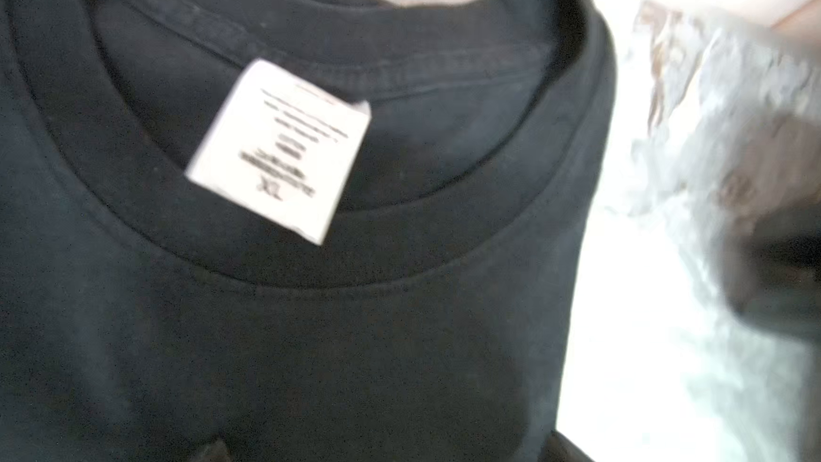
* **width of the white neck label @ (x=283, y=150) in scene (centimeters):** 4
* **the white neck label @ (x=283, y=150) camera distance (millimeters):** 83
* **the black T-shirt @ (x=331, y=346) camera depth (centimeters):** 9
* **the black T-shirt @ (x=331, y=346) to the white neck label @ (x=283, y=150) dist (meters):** 0.05
